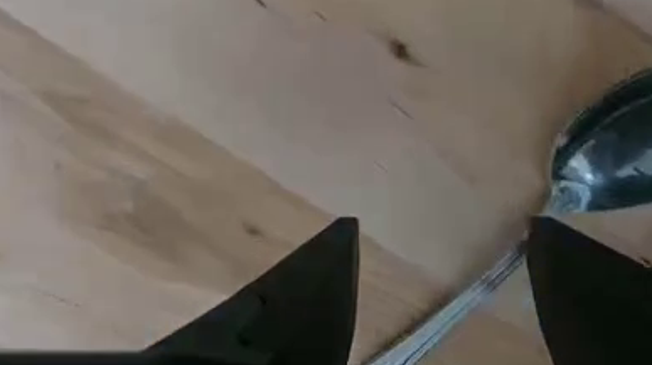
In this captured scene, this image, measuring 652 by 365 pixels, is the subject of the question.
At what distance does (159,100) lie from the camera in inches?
5.72

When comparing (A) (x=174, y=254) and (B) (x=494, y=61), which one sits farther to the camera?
(A) (x=174, y=254)

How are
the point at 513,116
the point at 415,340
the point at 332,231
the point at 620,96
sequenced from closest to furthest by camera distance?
the point at 332,231, the point at 620,96, the point at 513,116, the point at 415,340

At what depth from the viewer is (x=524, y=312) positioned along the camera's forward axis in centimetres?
16.7

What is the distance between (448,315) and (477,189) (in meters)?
0.042

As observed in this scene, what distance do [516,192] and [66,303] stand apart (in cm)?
13.4

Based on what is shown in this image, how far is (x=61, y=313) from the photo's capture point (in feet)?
0.564

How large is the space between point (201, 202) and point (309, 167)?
0.031 meters

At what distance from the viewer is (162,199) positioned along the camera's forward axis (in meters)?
0.156

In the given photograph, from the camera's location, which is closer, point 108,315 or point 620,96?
point 620,96

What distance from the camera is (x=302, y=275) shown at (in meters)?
0.079

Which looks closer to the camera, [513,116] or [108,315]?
[513,116]

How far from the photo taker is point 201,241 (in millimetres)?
161

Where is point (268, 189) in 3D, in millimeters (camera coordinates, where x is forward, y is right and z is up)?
(154, -15, -2)

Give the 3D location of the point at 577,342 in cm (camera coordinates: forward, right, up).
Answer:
(8.1, 3.9, -2.5)

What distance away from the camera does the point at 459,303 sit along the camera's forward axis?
0.544ft

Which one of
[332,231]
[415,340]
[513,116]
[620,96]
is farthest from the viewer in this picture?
[415,340]

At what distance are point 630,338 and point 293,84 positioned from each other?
10.0cm

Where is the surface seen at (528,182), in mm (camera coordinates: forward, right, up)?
(151, 58, 0)

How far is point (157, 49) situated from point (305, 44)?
1.45 inches

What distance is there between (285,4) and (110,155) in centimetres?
6.2

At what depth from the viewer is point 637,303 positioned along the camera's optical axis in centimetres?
6.5

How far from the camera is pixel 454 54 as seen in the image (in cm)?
13.8
